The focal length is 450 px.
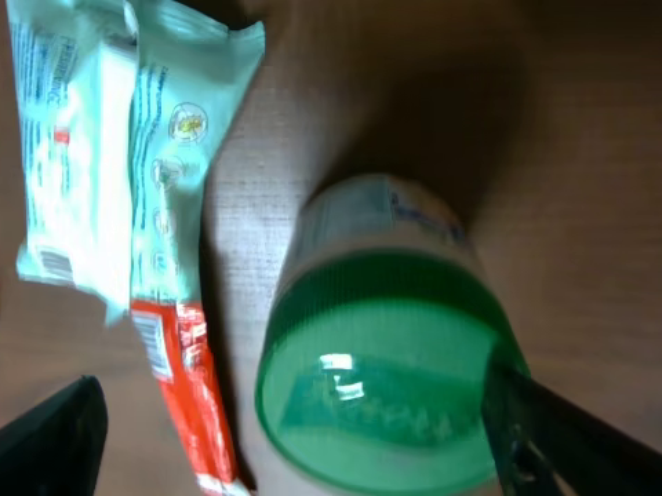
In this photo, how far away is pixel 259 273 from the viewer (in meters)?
0.190

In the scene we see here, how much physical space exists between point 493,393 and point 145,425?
8.31 inches

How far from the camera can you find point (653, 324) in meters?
0.192

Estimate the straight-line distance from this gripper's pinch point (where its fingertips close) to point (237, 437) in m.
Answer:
0.164

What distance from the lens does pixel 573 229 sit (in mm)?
175

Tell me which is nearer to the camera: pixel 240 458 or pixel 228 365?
pixel 228 365

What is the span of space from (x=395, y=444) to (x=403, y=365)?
2.1cm

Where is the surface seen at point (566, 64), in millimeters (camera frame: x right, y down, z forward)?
(74, -59, 149)

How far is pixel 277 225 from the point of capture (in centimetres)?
18.0

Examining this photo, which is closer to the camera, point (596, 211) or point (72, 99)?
point (72, 99)

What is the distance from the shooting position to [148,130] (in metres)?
0.132

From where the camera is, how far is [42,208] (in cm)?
14.6

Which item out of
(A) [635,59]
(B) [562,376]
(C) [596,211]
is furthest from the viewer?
(B) [562,376]

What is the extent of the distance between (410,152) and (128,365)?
17.3 centimetres

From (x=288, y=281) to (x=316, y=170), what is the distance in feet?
0.205

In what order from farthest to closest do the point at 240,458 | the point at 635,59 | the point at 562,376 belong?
1. the point at 240,458
2. the point at 562,376
3. the point at 635,59

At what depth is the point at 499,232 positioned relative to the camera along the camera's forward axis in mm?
177

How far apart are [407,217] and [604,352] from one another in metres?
0.125

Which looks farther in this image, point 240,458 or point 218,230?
point 240,458

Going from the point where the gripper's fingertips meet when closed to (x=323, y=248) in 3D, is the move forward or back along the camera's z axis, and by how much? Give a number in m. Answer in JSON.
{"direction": "forward", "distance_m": 0.028}

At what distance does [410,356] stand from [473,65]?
10.2cm

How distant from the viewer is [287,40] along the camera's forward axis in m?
0.149

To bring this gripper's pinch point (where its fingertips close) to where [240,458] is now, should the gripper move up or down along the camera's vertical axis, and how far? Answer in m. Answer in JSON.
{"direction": "down", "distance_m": 0.083}

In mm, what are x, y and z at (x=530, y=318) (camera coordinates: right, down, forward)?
(81, 29, 193)

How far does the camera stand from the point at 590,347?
0.651ft

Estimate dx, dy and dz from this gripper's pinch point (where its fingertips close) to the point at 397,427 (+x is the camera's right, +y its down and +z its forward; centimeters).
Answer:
(2.5, 0.6, 0.8)

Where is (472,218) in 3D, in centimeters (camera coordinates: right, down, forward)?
(5.2, -1.1, 17.4)
